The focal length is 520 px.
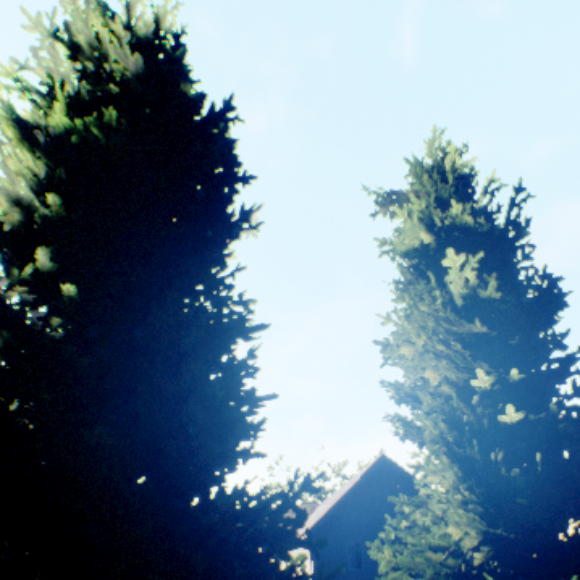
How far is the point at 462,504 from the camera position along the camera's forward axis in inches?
300

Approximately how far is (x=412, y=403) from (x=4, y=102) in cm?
715

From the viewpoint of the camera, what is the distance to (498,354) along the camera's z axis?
28.5 feet

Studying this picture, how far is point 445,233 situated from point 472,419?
4.00 metres

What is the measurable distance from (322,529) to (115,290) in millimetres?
26878

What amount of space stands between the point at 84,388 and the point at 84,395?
0.23 meters

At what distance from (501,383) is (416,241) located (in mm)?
3708

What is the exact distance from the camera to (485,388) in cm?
794

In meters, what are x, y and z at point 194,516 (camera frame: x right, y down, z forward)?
(-0.78, 1.85, 4.14)

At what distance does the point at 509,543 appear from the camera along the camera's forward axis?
23.9 feet

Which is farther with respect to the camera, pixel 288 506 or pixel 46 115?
pixel 46 115

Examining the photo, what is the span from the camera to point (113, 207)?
6.60 meters

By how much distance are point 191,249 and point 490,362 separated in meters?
5.22

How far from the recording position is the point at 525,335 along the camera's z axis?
8897mm

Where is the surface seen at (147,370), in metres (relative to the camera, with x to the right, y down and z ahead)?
(-1.40, 0.84, 5.43)

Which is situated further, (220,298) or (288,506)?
(220,298)

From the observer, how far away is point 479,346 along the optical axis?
8758mm

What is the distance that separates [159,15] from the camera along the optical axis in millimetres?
9464

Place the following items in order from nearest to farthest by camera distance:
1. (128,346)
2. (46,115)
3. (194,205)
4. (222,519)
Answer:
1. (222,519)
2. (128,346)
3. (194,205)
4. (46,115)

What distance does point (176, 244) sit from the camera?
7.60 metres

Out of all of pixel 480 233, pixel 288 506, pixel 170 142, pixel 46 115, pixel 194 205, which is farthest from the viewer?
pixel 480 233

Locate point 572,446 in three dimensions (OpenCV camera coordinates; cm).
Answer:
(431, 236, 709)

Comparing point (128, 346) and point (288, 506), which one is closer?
point (288, 506)
